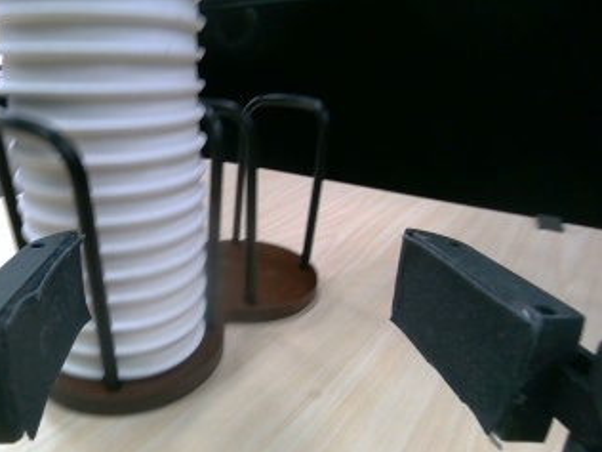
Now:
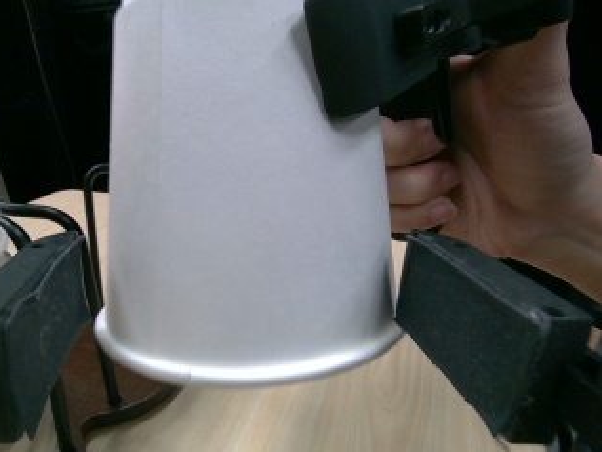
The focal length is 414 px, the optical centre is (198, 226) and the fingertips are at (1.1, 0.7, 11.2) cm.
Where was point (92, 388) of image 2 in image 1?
[231, 287]
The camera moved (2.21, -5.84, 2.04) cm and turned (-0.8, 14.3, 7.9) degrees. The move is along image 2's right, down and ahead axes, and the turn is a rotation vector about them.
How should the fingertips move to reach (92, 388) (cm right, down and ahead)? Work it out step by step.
In image 1: (231, 287)
Lens distortion: small
With the camera's turn undone = (231, 287) rotated by (0.8, -14.3, -7.9) degrees = (135, 284)
Shift in y = 284 - 388 = -104 px
Pixels from centre = 284 - 226 = 58 px
Depth = (focal length × move down - pixels from centre × move ahead) / shift = (414 × (-5.84) - 58 × 2.04) / (-104) = (-2417.76 - 118.32) / (-104) = -2536.08 / (-104) = 24.4 cm
Right of the camera = (x - centre x) × depth / focal length = (92 - 198) × 24.4 / 414 = -6.2 cm
Down from the camera = (y - centre y) × depth / focal length = (388 - 226) × 24.4 / 414 = 9.5 cm
Offset = (right, down, depth) - fingertips = (-6.2, 9.5, 24.4) - (1.1, 0.7, 11.2) = (-7.3, 8.8, 13.2) cm
Between the fingers? no
